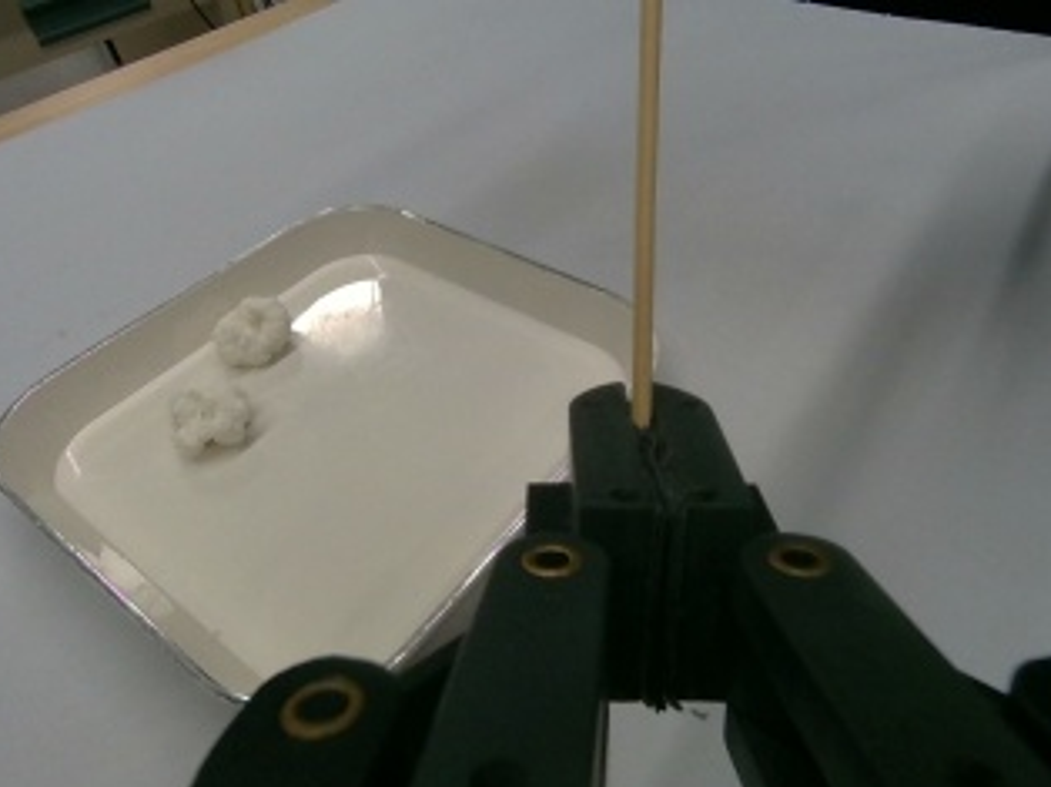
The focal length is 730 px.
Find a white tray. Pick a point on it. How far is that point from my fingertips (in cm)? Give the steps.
Where the fingertips would meet: at (621, 450), depth ≈ 11.4 cm
White tray: at (296, 547), depth ≈ 19.0 cm
Ahead = object depth - fingertip depth = 19.0 - 11.4 = 7.6 cm
Right of the fingertips ≈ -7.9 cm
Down from the fingertips ≈ 3.1 cm
Distance = √(ahead² + right² + down²) = √(7.6² + (-7.9)² + 3.1²) = 11.4 cm
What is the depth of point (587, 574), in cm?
7.0
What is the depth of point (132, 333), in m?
0.23
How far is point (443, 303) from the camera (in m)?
0.26
